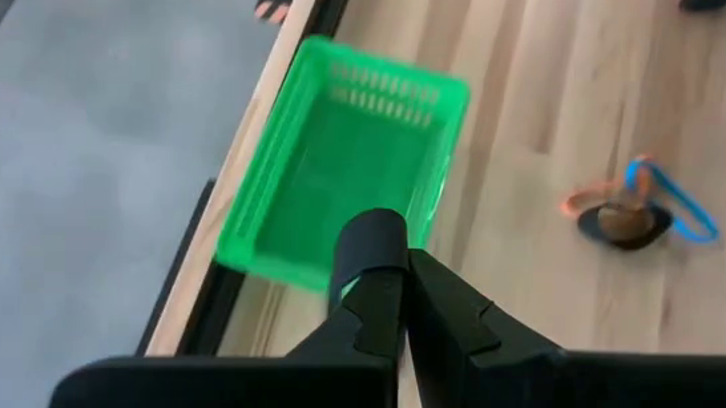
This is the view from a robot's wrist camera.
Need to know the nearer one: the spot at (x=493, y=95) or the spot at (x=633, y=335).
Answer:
The spot at (x=633, y=335)
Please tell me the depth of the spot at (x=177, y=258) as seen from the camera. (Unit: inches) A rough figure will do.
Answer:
~44 inches
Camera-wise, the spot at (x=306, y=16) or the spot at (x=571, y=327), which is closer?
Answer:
The spot at (x=571, y=327)
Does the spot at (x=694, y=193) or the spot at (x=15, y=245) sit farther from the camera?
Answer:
The spot at (x=15, y=245)
